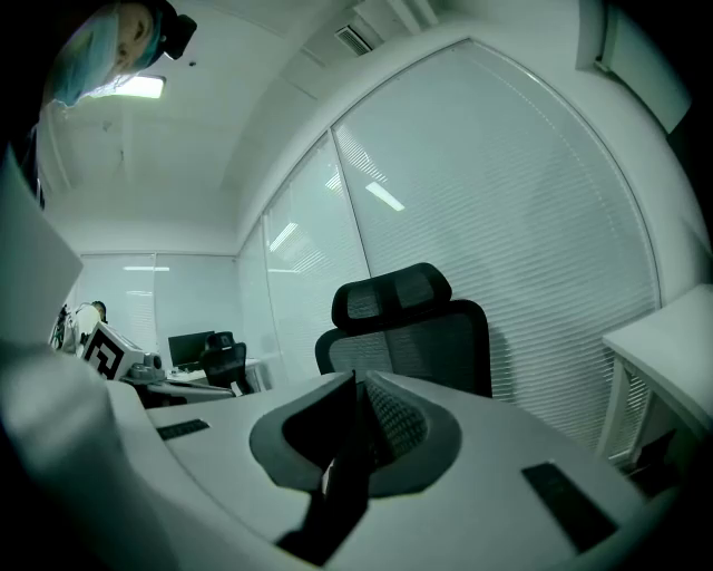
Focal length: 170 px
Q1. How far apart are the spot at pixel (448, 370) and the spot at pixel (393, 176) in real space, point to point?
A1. Around 85.4 centimeters.

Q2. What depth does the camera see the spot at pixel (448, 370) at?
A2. Maybe 45.1 centimeters.

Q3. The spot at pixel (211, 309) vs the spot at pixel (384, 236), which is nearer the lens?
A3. It's the spot at pixel (384, 236).

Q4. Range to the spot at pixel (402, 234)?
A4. Close to 71.9 centimeters.

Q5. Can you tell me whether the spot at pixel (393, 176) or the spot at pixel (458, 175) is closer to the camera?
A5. That would be the spot at pixel (458, 175).

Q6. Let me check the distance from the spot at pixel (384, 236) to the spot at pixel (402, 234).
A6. I get 9.1 centimeters.

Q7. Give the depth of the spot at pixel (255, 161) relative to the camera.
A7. It's 213.9 centimeters away.

